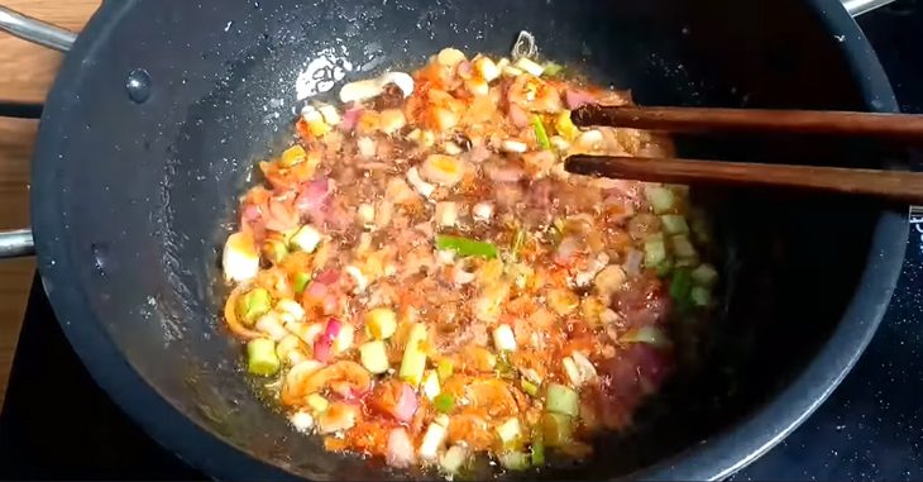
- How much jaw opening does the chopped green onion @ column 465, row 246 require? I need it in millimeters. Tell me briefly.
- The real-world width of the chopped green onion @ column 465, row 246 is close to 6mm.
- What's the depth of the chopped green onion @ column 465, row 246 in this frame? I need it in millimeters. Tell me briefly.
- The chopped green onion @ column 465, row 246 has a depth from the camera of 501mm.
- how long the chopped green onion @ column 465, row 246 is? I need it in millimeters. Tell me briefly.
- The actual length of the chopped green onion @ column 465, row 246 is close to 22mm.
